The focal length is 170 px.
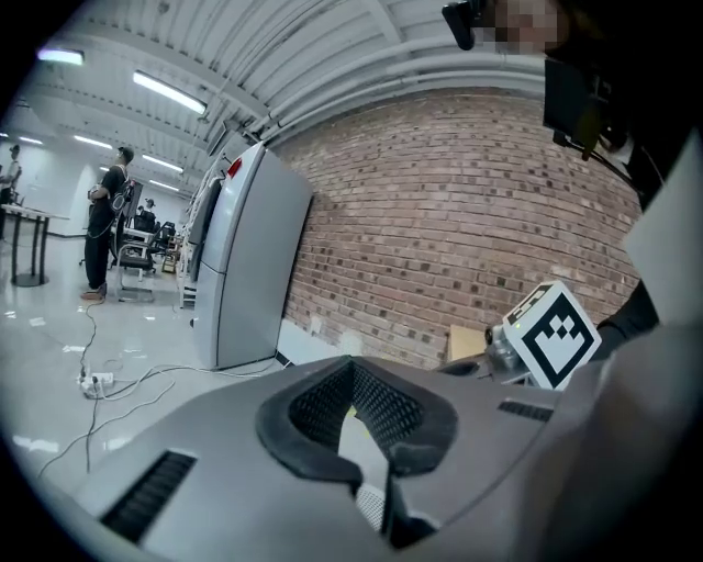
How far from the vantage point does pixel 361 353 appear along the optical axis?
0.948 metres

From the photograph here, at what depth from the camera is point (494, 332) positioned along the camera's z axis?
0.135m

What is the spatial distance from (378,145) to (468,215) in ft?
2.834

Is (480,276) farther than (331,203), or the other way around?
(331,203)

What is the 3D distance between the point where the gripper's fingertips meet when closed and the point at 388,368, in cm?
2.2

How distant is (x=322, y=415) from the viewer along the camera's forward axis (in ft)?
0.245

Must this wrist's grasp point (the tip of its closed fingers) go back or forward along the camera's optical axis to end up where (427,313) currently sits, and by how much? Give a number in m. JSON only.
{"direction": "forward", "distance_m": 0.679}

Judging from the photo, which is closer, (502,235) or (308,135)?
(502,235)

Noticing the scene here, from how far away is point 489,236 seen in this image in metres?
0.664

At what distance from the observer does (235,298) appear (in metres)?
0.918

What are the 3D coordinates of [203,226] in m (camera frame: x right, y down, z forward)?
(-1.143, -0.410, 1.022)

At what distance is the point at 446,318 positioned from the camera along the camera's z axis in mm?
739

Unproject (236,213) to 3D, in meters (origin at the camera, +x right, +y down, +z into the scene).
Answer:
(-0.653, -0.379, 0.816)

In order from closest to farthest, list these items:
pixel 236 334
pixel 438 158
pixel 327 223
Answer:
pixel 438 158, pixel 236 334, pixel 327 223

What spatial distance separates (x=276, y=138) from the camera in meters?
2.080

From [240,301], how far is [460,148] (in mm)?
1685

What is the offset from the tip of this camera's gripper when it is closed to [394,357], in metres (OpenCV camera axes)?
(0.240, 0.380, 0.737)

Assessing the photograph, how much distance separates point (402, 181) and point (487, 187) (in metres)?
0.496

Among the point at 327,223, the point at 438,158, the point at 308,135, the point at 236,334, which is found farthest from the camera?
the point at 308,135

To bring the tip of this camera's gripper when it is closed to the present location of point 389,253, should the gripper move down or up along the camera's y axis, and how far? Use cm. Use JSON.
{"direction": "up", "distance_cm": 20.3}

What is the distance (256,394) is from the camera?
0.062 meters

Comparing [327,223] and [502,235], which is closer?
[502,235]

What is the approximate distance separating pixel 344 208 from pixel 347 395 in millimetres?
1203

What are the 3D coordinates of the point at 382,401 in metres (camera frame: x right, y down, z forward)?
(0.017, 0.065, 0.075)

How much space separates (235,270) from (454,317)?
1.231 meters

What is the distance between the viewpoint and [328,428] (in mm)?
77

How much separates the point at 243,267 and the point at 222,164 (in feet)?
4.044
